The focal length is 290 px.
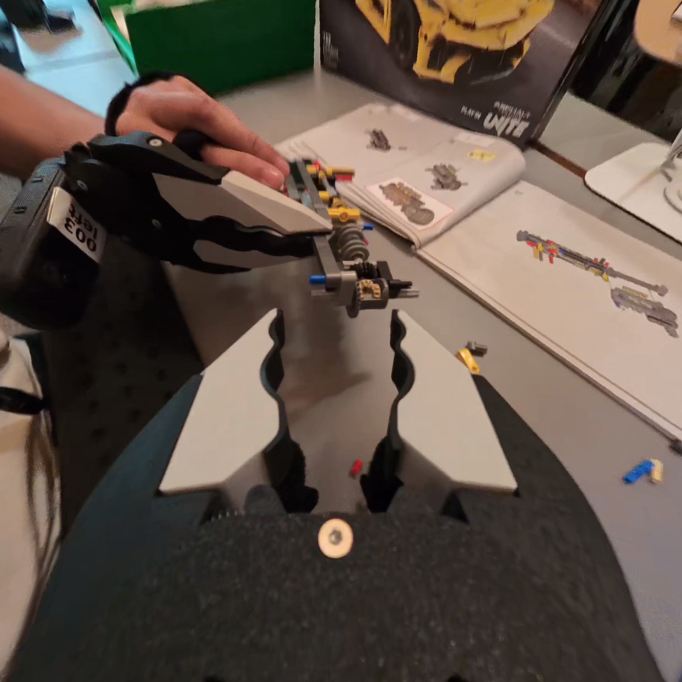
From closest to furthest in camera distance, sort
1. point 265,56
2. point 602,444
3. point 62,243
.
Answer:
point 62,243 < point 602,444 < point 265,56

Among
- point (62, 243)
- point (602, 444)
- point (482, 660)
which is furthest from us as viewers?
point (602, 444)

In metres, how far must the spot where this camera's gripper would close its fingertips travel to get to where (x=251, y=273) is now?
0.171

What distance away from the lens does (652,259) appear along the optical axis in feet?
0.972

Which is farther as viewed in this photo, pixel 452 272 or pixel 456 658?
pixel 452 272

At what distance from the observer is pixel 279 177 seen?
0.577ft

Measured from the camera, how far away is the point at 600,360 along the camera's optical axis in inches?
9.50

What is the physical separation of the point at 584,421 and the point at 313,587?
26.0 centimetres

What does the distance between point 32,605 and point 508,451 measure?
29.9 cm

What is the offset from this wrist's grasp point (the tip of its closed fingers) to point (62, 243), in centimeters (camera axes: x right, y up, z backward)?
(-16.0, 4.1, -1.3)

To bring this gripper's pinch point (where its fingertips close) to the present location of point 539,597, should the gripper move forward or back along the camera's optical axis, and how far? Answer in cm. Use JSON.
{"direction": "back", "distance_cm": 10.9}

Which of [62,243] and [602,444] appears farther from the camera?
[602,444]

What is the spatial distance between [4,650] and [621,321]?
50.4cm

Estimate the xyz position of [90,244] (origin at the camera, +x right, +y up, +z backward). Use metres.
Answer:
(-0.164, 0.063, -0.187)

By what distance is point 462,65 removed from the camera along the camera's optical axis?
0.374 m

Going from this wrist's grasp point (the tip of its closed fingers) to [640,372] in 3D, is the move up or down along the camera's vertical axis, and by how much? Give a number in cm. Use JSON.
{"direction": "down", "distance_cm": 4.1}

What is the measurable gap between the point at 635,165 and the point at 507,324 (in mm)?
337

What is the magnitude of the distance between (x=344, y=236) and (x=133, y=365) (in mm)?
184

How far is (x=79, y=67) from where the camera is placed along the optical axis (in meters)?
0.506

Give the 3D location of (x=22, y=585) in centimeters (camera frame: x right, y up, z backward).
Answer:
(-20.2, -15.5, -18.1)

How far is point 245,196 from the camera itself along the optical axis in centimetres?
15.9

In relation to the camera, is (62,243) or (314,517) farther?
(62,243)

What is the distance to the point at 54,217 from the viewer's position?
163 mm

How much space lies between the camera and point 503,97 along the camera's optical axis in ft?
1.203

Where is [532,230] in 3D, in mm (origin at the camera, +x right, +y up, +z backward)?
(210, 121, -314)

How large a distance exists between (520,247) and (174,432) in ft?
1.141

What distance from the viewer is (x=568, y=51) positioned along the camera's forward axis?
1.007 ft
